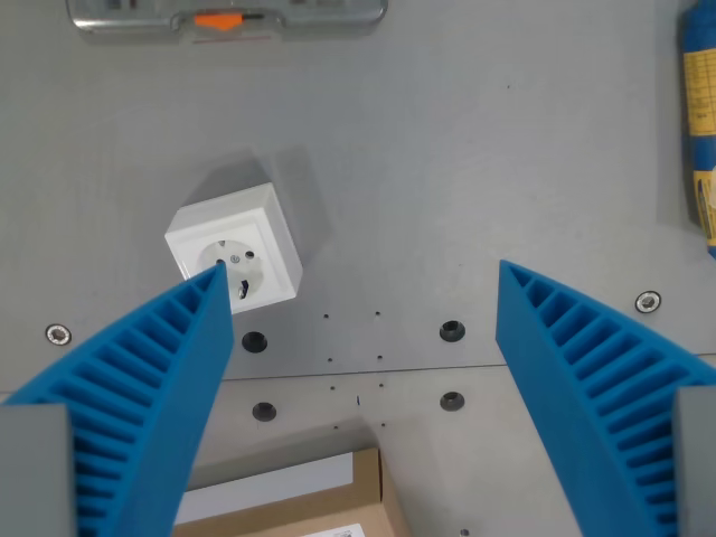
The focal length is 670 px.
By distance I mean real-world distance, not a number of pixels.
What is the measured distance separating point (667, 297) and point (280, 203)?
0.271 metres

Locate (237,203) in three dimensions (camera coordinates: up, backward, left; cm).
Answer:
(4.4, -40.8, 7.5)

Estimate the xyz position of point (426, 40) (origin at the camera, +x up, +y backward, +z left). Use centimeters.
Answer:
(13.5, -39.2, -3.8)

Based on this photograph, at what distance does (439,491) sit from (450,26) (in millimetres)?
351

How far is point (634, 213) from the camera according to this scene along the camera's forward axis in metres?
0.441

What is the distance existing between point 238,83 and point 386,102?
0.289 feet

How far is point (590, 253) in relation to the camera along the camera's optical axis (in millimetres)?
453

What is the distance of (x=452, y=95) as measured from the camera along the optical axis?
15.96 inches

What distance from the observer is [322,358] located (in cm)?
48.7

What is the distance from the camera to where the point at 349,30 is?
1.274ft

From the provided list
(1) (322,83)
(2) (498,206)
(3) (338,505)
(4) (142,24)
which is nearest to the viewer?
(4) (142,24)

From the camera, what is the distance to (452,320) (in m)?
0.474

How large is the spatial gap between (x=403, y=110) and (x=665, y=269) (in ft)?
0.686

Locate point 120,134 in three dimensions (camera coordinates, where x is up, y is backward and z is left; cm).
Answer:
(8.5, -41.3, 14.6)

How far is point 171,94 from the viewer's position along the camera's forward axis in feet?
1.321

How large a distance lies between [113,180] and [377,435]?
263 millimetres

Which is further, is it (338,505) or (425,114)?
(338,505)

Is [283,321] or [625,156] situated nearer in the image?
[625,156]

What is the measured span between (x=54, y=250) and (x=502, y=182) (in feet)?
0.965

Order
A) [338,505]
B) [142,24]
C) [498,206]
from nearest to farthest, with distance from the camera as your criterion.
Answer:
[142,24], [498,206], [338,505]

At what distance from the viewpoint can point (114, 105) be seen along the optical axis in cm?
40.5

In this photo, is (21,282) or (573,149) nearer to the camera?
(573,149)

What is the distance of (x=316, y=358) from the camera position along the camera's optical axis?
48.7 centimetres
